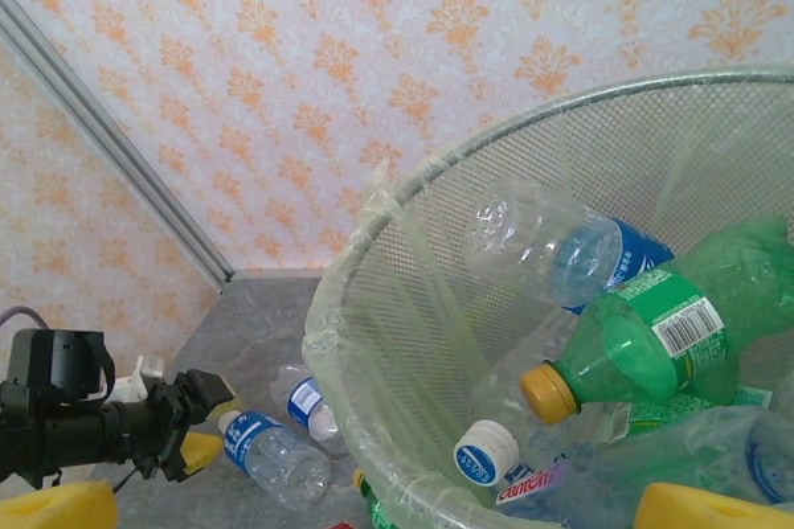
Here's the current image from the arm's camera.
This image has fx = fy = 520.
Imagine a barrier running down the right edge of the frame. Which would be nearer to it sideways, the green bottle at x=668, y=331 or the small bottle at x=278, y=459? the green bottle
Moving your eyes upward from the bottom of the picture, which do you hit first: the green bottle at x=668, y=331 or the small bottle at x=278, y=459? the small bottle
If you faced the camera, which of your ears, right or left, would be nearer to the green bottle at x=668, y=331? left
